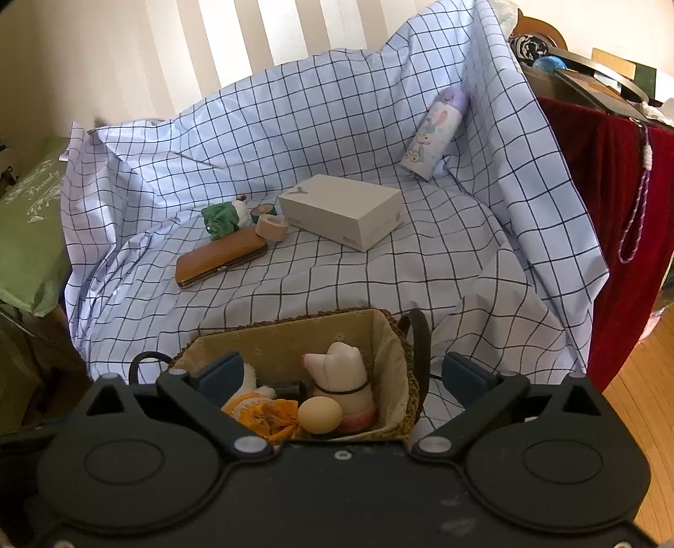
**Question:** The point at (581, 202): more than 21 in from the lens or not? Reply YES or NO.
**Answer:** NO

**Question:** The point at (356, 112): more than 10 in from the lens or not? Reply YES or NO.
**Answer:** YES

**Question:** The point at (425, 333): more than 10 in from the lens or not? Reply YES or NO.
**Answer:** NO

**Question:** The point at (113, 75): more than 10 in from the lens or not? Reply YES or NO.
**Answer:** YES

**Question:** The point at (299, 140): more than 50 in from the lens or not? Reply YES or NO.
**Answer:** NO

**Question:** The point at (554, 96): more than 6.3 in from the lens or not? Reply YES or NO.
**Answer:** YES

